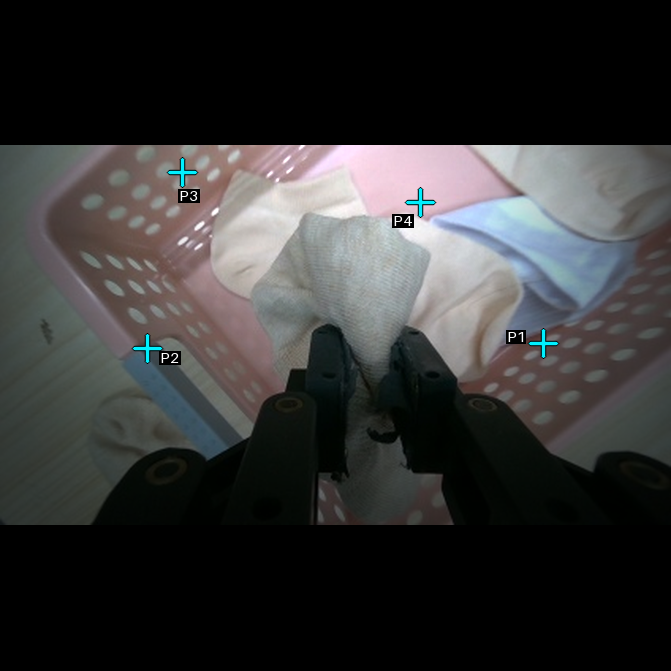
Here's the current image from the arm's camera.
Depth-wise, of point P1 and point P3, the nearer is point P3.
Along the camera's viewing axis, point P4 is 210 mm out.
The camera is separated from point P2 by 139 mm.
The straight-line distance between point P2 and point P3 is 90 mm.
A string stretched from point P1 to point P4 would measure 112 mm.
